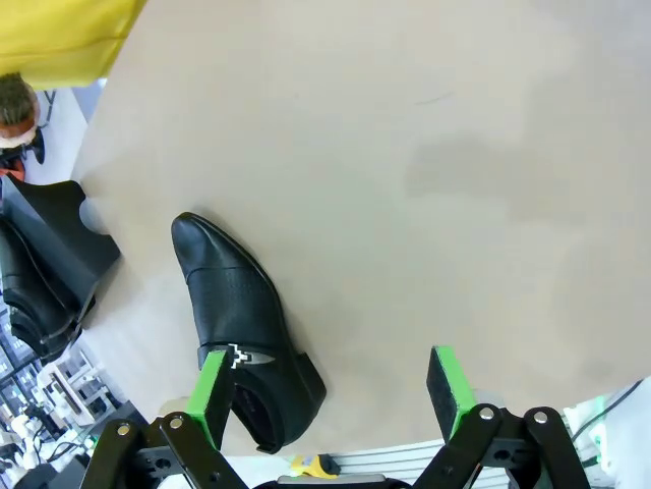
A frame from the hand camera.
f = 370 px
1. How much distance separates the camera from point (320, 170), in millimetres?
306 mm
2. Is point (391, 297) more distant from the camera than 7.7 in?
Yes
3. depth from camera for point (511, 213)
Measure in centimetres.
24.6 cm
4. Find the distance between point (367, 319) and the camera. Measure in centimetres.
34.7 cm
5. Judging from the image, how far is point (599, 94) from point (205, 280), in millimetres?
382 mm
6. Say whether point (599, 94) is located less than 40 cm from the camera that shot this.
Yes
